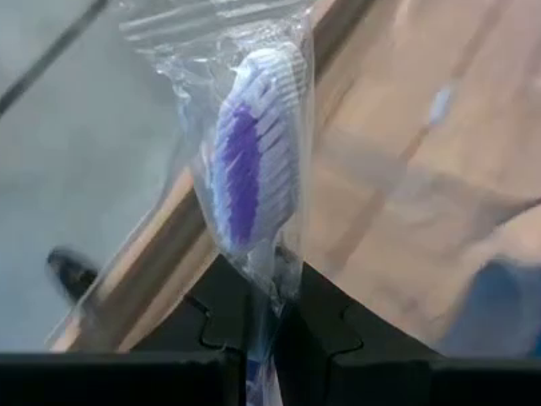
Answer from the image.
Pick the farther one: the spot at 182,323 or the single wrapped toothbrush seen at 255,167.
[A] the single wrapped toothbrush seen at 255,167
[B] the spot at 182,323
[A]
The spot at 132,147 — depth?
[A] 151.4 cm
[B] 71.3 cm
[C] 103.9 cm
[A]
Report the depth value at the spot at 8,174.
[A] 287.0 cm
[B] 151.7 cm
[B]
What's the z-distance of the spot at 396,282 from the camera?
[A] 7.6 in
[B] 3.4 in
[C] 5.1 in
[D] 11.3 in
[D]
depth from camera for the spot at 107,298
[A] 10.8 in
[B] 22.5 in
[A]
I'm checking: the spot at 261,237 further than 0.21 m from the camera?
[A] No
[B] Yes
[A]
